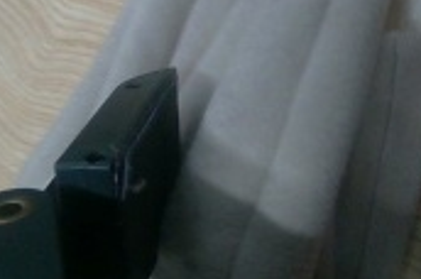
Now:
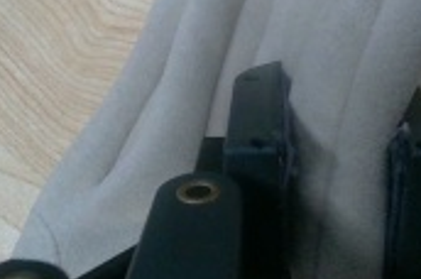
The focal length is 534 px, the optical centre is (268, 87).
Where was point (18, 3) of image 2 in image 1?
out of view
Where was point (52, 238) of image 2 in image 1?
hidden
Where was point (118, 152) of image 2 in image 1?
hidden
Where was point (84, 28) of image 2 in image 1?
[37, 42]
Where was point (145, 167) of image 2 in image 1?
hidden
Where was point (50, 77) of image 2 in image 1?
[7, 92]
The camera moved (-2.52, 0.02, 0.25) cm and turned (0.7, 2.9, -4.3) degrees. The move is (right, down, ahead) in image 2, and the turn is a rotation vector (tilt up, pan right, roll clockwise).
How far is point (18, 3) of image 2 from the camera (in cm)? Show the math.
Match in image 1: out of view, so can't triangulate
Estimated depth ≈ 18.3 cm
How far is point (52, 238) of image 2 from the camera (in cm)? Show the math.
Match in image 1: hidden, so can't triangulate
Estimated depth ≈ 12.3 cm
